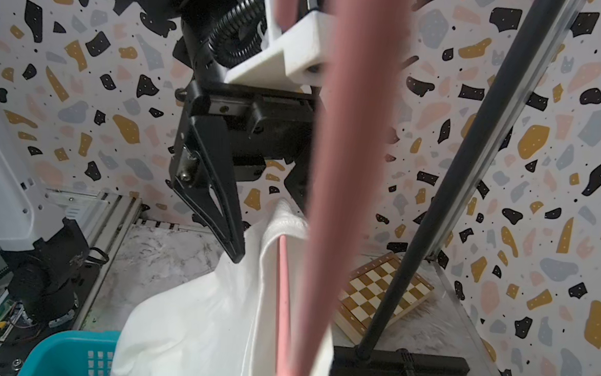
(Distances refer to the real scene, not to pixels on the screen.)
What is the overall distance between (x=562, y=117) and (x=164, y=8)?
0.665 m

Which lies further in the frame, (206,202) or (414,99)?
(414,99)

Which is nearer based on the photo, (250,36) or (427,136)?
(250,36)

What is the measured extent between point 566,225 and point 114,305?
0.755 m

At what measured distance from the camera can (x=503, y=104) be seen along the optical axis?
13.61 inches

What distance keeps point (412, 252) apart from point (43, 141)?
737mm

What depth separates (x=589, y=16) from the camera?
2.052ft

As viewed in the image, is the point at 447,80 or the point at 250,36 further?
the point at 447,80

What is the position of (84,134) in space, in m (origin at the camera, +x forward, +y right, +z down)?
(0.698, -0.439, -0.098)

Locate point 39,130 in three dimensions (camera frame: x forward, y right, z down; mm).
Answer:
(689, -526, -104)

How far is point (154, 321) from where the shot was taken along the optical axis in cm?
28.7

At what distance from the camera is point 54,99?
66.3 cm

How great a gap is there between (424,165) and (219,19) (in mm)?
651

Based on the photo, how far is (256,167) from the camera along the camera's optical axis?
0.253 meters

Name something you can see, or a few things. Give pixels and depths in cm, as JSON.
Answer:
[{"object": "chessboard", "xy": [366, 292], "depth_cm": 66.2}]

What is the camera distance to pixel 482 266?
29.16 inches

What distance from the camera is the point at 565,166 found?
0.610m

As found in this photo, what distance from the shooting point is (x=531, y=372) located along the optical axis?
22.94 inches
